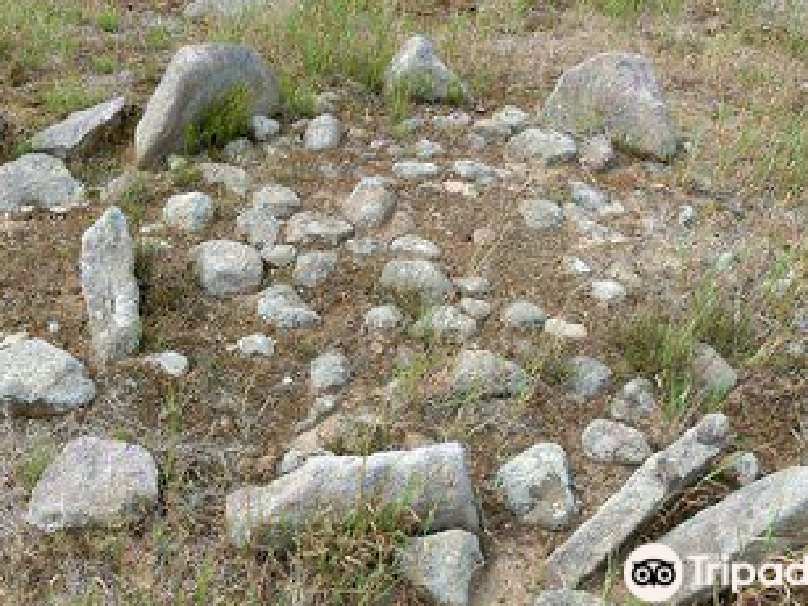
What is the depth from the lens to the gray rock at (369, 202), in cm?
377.7
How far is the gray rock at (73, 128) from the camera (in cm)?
421.1
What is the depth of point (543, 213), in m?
3.746
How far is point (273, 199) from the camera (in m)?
3.842
